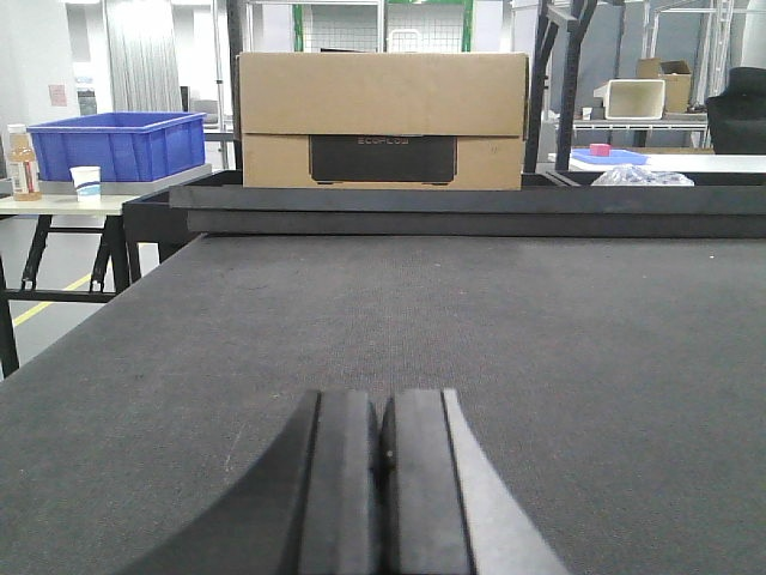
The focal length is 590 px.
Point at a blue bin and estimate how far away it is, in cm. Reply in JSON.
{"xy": [117, 144], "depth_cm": 146.0}
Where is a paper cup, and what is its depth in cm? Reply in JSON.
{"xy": [84, 180], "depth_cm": 140.2}
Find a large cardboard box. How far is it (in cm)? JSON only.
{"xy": [383, 120], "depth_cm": 92.7}
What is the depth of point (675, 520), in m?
0.334
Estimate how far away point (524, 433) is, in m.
0.418
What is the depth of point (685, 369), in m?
0.510
